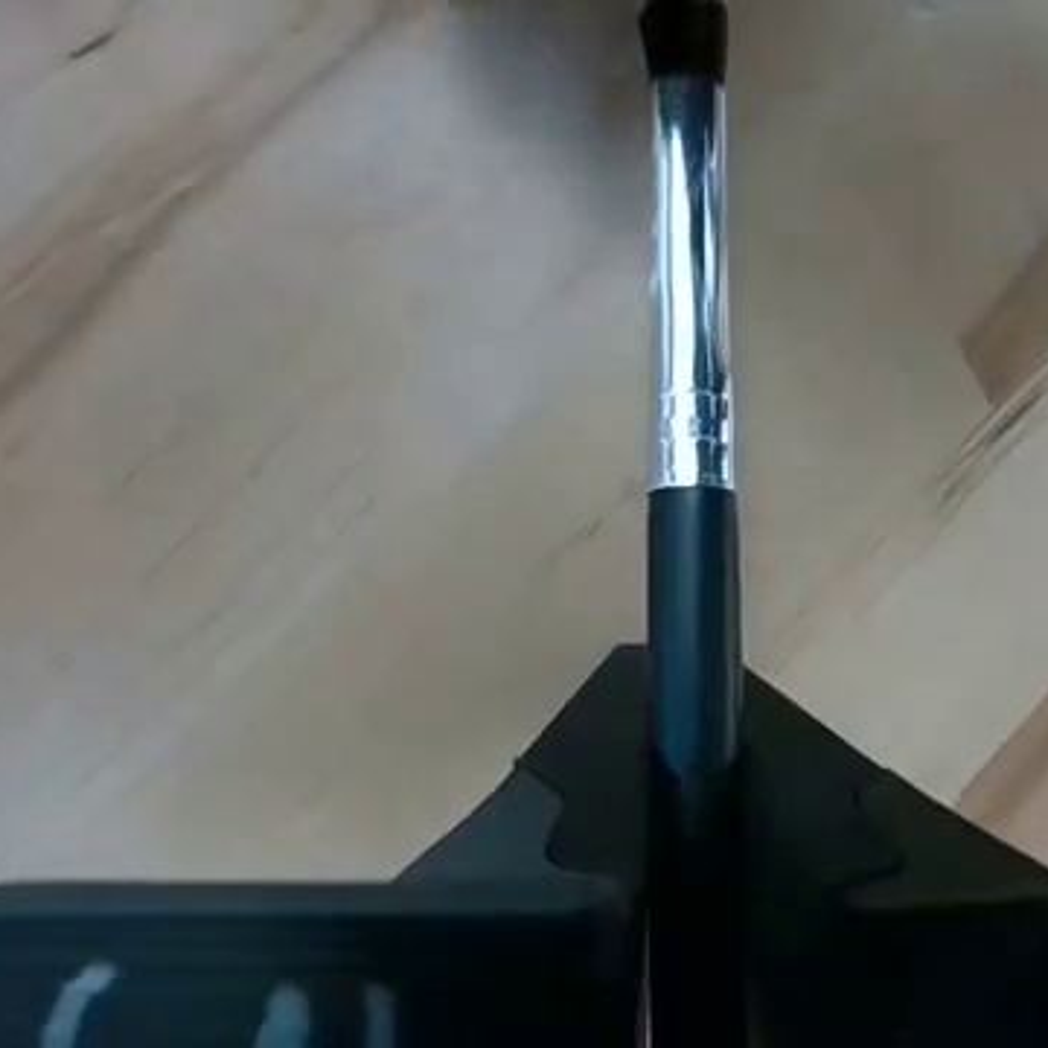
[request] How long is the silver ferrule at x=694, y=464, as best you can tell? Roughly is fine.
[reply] about 4cm
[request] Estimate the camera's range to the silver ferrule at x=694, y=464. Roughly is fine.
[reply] about 9cm
